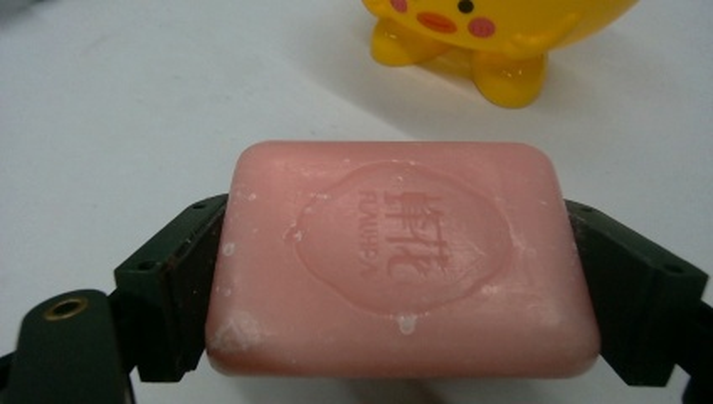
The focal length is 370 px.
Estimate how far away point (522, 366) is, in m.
0.07
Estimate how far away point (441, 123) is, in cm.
16.6
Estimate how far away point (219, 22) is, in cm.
22.2
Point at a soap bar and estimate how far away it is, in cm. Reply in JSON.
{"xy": [399, 270], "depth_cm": 7.2}
